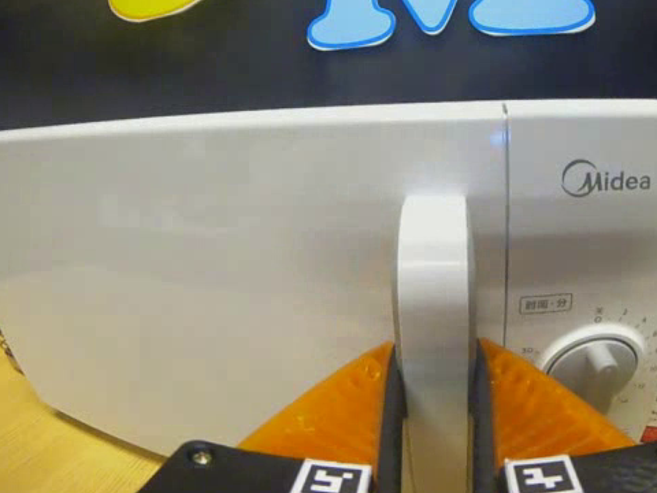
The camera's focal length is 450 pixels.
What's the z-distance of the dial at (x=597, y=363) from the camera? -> 13.6 centimetres.
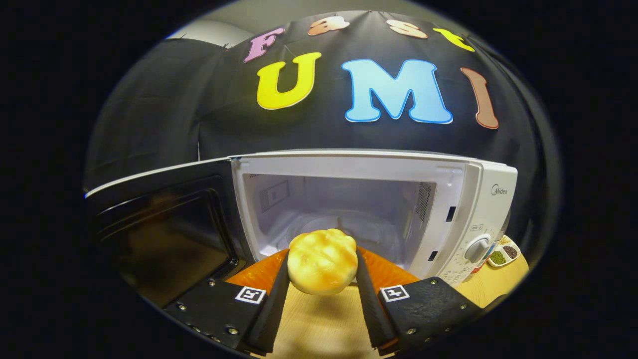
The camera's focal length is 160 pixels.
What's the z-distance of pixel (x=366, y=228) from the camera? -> 36.1 centimetres.
